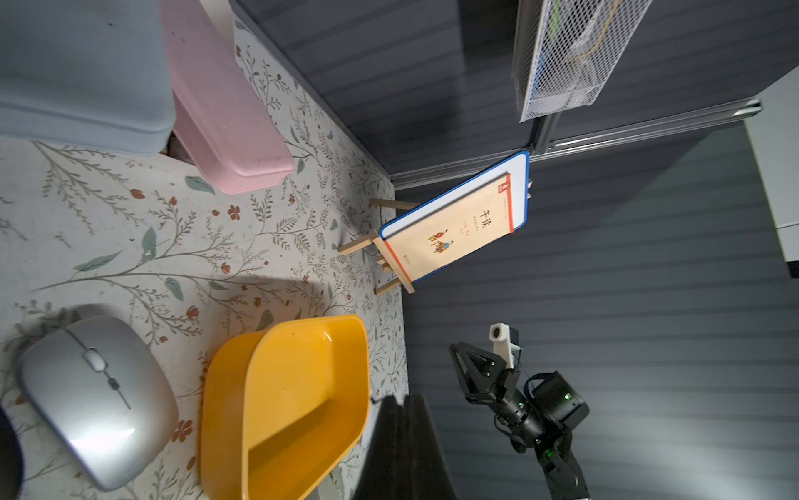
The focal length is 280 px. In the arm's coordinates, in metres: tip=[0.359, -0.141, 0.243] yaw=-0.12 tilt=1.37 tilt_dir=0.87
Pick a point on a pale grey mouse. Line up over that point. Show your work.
Pale grey mouse: at (90, 373)
Where the gripper would land: (58, 410)
Gap right in the picture ≈ 0.007 m
Gap up in the picture ≈ 0.019 m
Picture right, in the arm's axes = (cos(yaw), sin(yaw)) = (cos(-0.12), sin(-0.12)) = (0.993, -0.120)
Picture up, in the arm's axes = (-sin(yaw), cos(yaw)) = (0.120, 0.993)
Move = gap right × picture right + gap up × picture up = 0.007 × (0.993, -0.120) + 0.019 × (0.120, 0.993) = (0.009, 0.018) m
New position = tip + move = (0.359, -0.141) + (0.009, 0.018) = (0.368, -0.123) m
Length of the move = √(0.009² + 0.018²) = 0.02012 m
Lined up before the move (within 0.02 m)? 0.02012 ≥ 0.02, so no
